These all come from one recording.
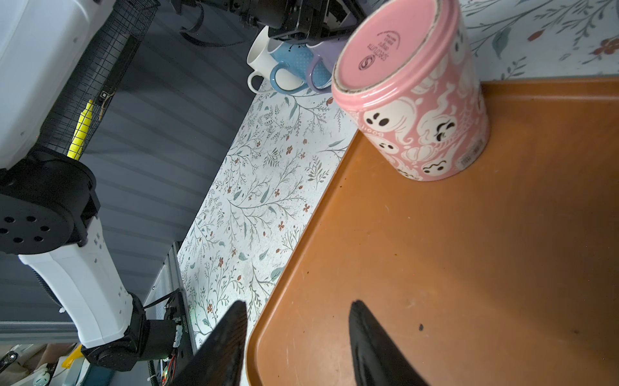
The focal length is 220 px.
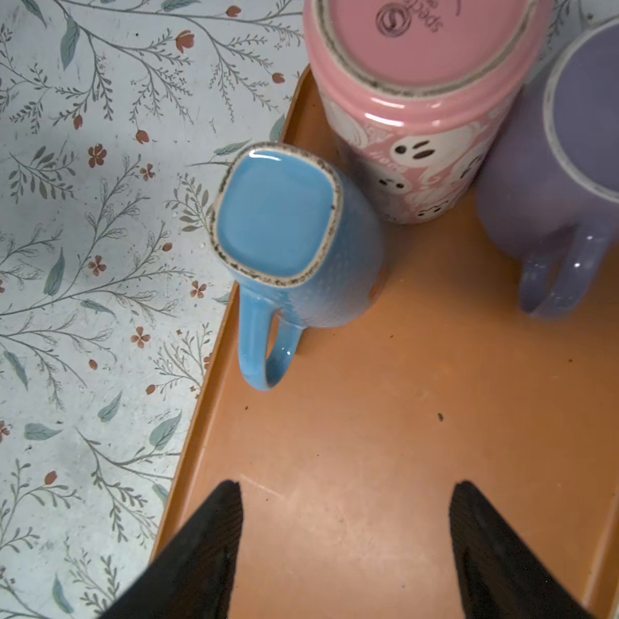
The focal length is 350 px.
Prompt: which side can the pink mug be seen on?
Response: right

